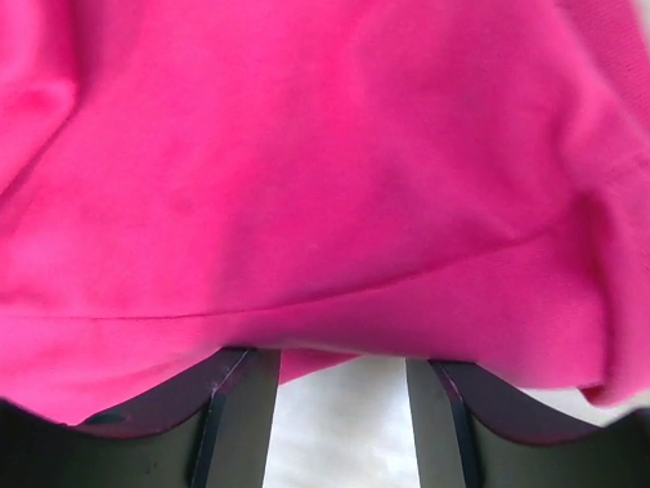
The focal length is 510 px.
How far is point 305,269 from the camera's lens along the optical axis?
133 millimetres

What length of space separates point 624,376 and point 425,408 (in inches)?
2.11

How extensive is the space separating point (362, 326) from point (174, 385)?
53 millimetres

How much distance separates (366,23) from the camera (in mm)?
124

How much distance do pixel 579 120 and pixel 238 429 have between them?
0.103 meters

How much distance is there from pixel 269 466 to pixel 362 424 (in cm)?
3.7

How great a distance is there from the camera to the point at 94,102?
0.459 feet

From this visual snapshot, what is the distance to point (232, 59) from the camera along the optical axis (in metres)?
0.130

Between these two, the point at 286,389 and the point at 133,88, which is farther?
the point at 286,389

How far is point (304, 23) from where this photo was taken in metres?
0.126

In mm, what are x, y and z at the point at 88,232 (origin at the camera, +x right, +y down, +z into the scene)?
(-67, -3, 147)

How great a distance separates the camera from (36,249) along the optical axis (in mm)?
152

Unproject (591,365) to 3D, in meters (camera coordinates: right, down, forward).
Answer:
(0.068, 0.031, 0.123)

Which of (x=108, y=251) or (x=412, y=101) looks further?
(x=108, y=251)

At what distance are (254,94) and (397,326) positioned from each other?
0.228ft

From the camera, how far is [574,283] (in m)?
0.121

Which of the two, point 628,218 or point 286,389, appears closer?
point 628,218

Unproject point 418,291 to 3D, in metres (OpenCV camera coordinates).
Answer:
(0.024, 0.012, 0.127)

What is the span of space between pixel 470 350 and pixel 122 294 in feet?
0.319

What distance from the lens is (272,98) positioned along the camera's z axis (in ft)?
0.431

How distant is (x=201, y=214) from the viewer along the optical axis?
0.139 metres
